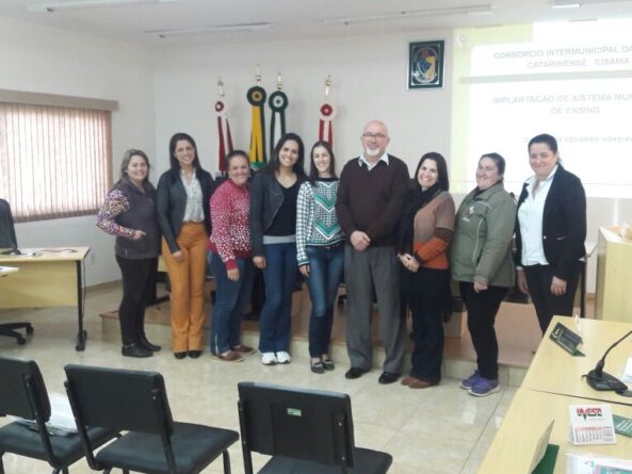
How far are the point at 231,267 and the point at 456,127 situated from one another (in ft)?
9.45

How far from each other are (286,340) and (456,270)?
4.39 feet

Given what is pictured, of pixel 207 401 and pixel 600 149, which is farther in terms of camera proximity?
pixel 600 149

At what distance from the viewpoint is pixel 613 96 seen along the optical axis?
204 inches

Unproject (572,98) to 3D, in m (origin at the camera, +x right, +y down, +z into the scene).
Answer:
(2.21, -1.19, 5.31)

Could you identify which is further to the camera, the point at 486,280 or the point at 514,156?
the point at 514,156

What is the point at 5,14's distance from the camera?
17.4ft

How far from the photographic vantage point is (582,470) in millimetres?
1400

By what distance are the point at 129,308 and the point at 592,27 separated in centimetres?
435

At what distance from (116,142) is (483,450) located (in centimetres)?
509

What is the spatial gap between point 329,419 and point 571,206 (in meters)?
1.95

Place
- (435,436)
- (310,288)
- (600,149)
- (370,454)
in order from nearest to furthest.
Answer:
(370,454) < (435,436) < (310,288) < (600,149)

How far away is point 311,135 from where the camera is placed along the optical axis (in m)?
6.44

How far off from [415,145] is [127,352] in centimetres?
324

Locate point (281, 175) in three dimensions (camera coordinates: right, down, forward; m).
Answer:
(-0.21, -0.39, 3.91)

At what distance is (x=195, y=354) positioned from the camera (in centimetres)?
431

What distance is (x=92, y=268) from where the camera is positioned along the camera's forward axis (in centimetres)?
638

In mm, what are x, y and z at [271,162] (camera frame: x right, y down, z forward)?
(-277, -464, 3886)

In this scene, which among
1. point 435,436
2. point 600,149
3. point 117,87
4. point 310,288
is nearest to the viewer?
point 435,436

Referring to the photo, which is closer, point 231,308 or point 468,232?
point 468,232

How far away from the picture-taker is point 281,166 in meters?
3.90

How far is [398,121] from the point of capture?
6019mm

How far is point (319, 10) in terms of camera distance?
5.12 m
